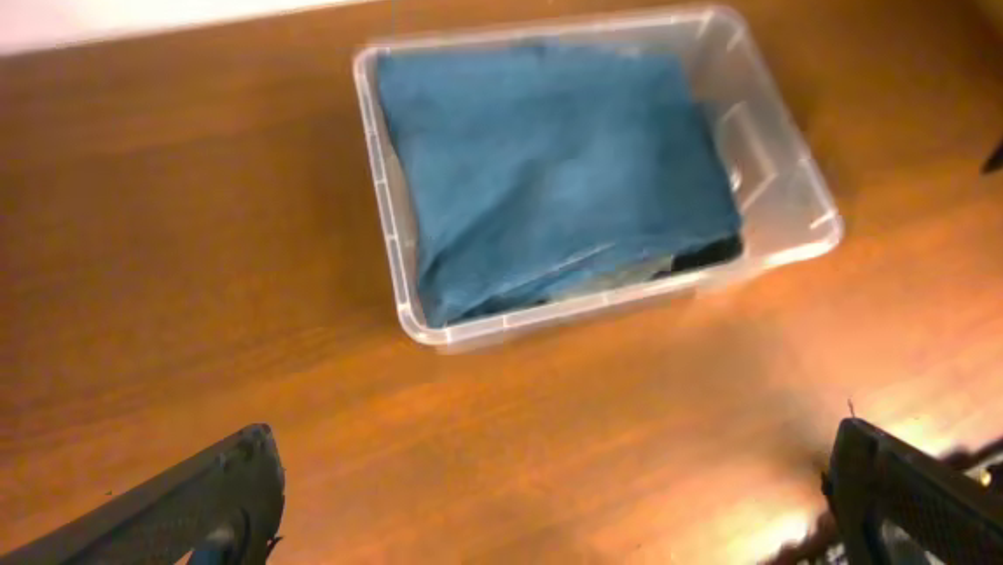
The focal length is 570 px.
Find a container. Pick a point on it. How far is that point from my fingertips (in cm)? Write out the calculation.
Where the fingertips would meet: pixel (556, 452), depth ≈ 9.5 cm
Container: pixel (371, 111), depth ≈ 47.7 cm
Ahead = object depth - fingertip depth = 47.7 - 9.5 = 38.2 cm
Right of the fingertips ≈ -16.0 cm
Down from the fingertips ≈ -15.2 cm
Total distance = √(ahead² + right² + down²) = √(38.2² + (-16.0)² + (-15.2)²) = 44.1 cm
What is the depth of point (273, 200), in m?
0.568
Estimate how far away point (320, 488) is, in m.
0.480
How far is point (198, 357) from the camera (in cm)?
50.2
